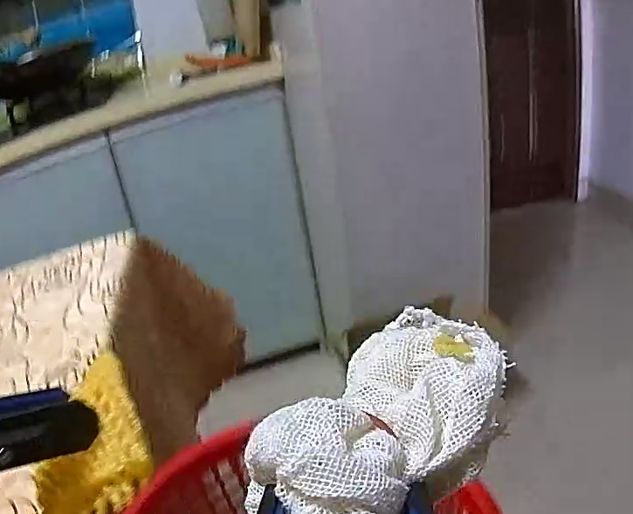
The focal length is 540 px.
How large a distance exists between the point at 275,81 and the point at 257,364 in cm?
76.0

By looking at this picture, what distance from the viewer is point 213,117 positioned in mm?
1112

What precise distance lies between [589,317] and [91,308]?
1385mm

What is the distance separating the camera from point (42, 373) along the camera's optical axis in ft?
1.25

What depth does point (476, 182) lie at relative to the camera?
104.4 cm

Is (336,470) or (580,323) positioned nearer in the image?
(336,470)

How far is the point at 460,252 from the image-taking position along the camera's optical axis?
1106mm

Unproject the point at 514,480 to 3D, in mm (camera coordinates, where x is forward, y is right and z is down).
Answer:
(970, 405, 442)

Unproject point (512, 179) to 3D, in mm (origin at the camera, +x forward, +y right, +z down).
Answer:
(2106, 795, -344)

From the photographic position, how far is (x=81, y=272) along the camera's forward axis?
54.3cm

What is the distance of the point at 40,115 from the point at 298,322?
33.88 inches

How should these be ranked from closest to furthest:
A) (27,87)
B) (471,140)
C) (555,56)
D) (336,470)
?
(336,470) < (471,140) < (27,87) < (555,56)

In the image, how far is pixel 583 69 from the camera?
1969 mm

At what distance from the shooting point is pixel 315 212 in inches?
46.25

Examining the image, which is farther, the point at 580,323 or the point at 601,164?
the point at 601,164

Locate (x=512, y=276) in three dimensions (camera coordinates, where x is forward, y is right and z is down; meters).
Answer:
(1.672, 0.635, 0.047)

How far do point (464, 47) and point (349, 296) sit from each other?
1.783 feet

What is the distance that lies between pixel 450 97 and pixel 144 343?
723mm

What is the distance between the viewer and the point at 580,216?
2.02m

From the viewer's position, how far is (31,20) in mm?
1349

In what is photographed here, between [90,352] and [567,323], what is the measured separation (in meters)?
1.35

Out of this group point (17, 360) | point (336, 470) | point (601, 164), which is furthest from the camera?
point (601, 164)

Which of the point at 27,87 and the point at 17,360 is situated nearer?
the point at 17,360
